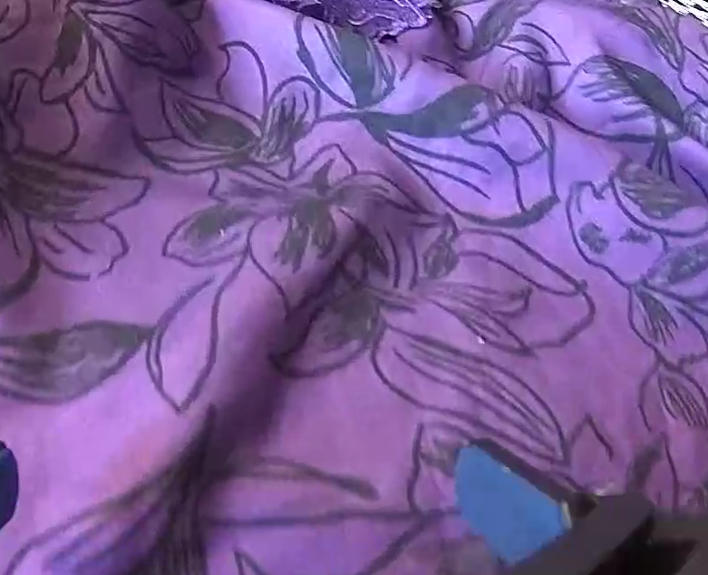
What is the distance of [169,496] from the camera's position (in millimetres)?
155

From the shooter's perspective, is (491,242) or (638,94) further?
(638,94)

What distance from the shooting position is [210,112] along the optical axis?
0.267m

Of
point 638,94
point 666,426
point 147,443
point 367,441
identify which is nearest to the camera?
point 147,443

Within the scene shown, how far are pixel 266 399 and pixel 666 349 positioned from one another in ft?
0.486

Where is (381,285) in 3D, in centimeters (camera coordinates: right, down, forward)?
(0.9, -0.1, 22.4)

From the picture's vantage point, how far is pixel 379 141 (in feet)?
0.869

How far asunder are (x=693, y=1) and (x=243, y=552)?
1.807 ft

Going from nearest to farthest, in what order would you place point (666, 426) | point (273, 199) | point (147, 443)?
point (147, 443), point (666, 426), point (273, 199)

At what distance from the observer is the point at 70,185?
0.224 metres

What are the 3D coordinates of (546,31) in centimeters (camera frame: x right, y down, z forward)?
(9.8, -12.4, 30.8)

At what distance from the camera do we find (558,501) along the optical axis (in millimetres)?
101

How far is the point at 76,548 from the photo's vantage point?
141 mm

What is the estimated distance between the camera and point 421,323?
8.50 inches

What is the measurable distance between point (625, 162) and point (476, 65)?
0.103 meters

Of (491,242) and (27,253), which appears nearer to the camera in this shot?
(27,253)

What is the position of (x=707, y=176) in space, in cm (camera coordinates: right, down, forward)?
(16.6, -5.0, 28.0)

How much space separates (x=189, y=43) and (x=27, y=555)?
21.7 centimetres

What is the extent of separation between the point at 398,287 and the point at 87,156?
12.2 cm

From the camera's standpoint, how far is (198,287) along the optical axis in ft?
0.654

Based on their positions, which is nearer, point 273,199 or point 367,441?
point 367,441

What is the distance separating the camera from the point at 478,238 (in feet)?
0.811

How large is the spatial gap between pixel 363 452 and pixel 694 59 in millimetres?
261
